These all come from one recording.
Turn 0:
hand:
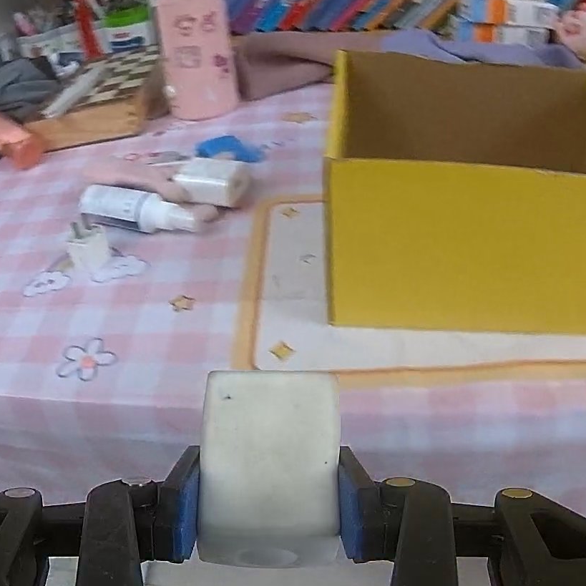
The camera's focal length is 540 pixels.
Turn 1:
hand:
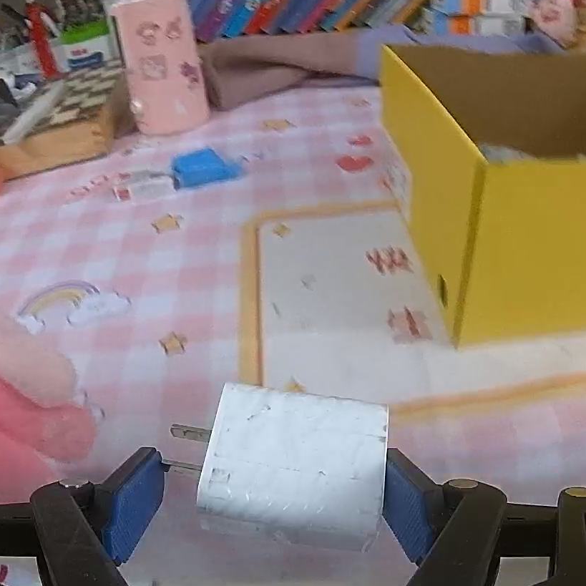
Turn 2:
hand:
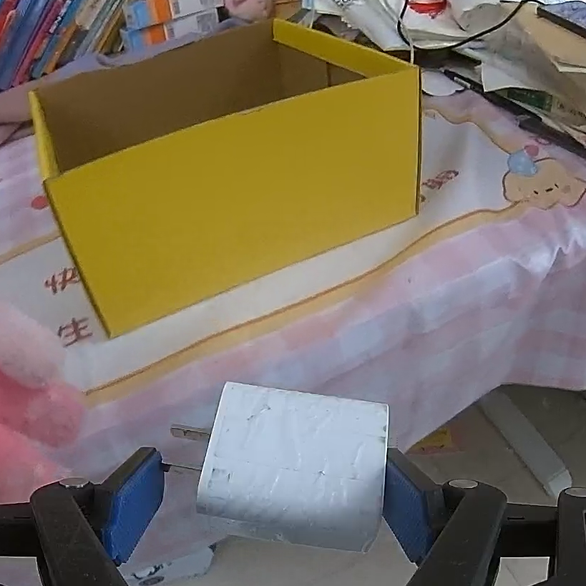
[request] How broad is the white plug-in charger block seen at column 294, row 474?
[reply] 4.4 centimeters.
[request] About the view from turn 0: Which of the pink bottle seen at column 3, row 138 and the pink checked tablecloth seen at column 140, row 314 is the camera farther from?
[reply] The pink bottle.
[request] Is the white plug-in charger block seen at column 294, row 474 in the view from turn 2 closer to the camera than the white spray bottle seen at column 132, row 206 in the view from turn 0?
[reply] Yes.
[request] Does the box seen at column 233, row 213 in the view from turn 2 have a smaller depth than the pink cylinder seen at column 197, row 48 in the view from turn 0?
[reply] Yes.
